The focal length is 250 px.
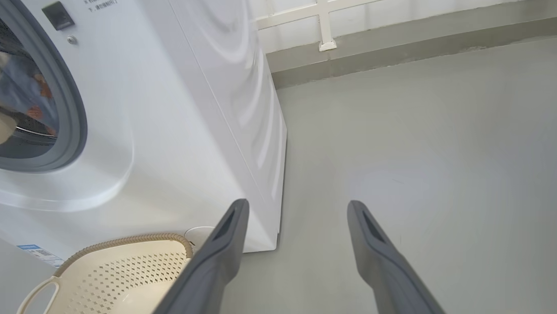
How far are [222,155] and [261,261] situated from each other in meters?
0.28

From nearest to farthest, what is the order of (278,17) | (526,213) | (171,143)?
1. (171,143)
2. (526,213)
3. (278,17)

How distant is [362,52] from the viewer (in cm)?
99.5

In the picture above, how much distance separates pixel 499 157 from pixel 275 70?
0.80m

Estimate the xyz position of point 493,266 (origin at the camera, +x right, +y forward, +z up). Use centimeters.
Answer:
(34.7, 37.3, -17.7)

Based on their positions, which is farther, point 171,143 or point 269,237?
point 269,237

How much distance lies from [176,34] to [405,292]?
0.961 ft

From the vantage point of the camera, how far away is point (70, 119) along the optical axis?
32.5cm

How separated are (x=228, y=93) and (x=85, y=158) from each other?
231 mm

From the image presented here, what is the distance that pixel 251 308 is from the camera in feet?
1.44

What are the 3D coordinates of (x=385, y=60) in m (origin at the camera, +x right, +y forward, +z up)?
(0.434, 1.005, 0.391)

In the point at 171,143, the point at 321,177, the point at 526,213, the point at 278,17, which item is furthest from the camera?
the point at 278,17

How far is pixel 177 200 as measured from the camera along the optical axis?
1.304 ft

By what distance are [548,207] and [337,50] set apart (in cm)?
86.8

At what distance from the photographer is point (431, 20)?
103.9 cm

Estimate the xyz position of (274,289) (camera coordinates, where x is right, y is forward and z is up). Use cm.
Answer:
(-0.7, 45.1, -24.3)

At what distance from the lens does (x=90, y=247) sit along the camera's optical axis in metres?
0.47

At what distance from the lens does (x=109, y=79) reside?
0.28 m

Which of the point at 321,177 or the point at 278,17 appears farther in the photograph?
the point at 278,17

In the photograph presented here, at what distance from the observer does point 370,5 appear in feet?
3.40

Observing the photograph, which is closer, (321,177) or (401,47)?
(321,177)

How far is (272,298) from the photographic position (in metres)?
0.44

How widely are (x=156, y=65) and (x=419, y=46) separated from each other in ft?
3.40
